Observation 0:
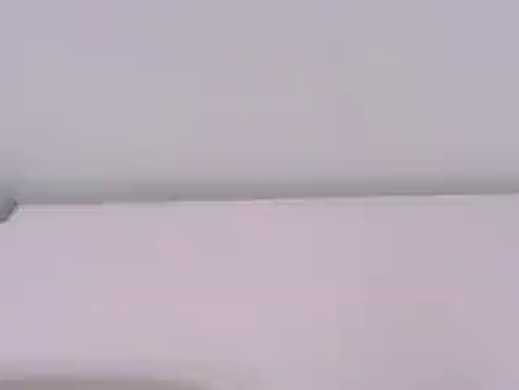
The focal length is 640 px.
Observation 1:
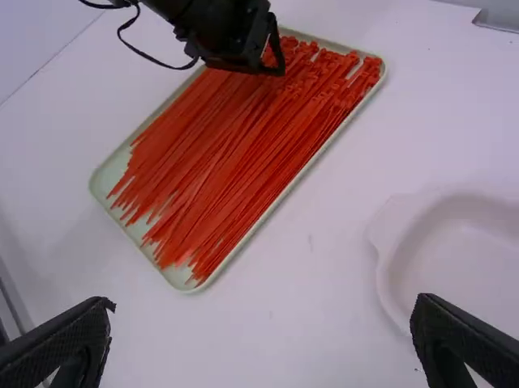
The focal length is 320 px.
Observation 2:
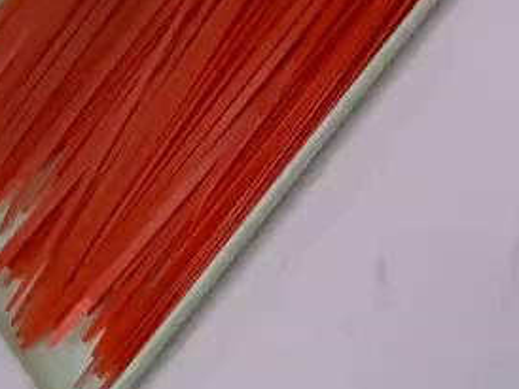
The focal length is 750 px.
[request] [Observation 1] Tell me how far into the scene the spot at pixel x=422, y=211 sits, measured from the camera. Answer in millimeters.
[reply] approx. 269 mm
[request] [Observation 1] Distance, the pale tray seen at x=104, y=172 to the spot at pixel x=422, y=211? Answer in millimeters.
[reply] approx. 414 mm
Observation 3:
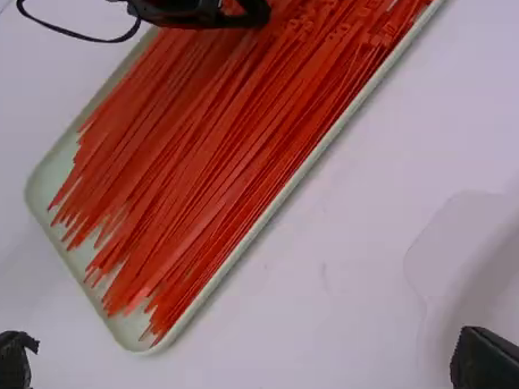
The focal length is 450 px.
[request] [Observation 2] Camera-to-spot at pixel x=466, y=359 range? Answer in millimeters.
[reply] approx. 260 mm
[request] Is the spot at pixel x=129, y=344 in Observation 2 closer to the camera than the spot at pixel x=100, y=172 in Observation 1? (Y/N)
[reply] Y
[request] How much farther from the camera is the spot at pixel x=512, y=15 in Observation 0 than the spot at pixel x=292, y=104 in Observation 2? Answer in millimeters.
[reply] 226 mm
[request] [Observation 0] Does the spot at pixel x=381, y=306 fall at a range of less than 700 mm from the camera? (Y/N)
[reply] Y
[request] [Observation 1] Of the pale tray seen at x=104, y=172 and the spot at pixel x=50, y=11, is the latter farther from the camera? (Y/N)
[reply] Y
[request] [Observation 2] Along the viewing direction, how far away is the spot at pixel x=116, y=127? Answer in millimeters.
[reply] approx. 364 mm
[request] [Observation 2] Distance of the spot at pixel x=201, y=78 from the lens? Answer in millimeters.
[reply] approx. 346 mm
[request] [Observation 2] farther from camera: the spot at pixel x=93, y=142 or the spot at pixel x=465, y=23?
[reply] the spot at pixel x=93, y=142
